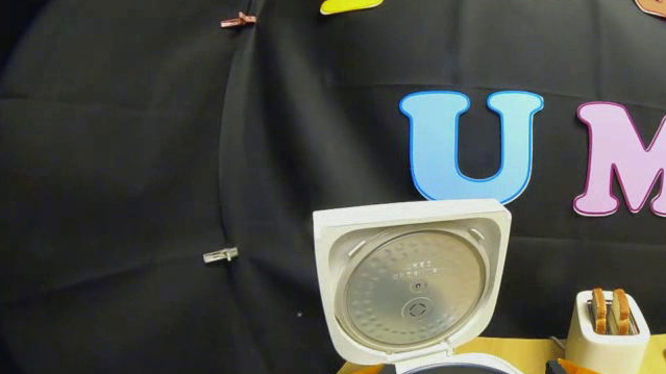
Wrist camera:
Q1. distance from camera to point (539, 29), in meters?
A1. 0.599

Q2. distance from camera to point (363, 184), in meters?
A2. 0.834

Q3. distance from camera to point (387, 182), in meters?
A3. 0.816

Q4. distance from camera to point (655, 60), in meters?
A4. 0.448

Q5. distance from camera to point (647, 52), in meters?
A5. 0.456

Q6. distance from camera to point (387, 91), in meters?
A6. 0.792

